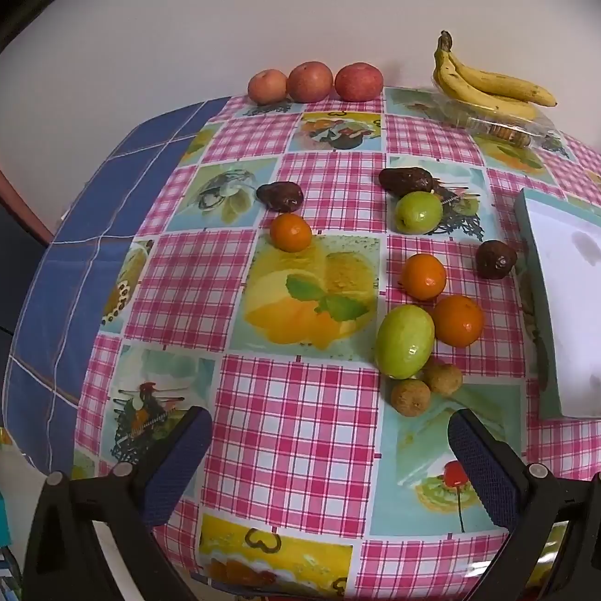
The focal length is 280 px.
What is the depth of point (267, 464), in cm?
17.9
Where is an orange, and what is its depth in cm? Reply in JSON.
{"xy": [457, 321], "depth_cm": 18.0}
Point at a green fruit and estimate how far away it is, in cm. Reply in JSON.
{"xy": [405, 340], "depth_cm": 17.2}
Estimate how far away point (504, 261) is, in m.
0.20
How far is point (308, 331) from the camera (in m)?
0.22
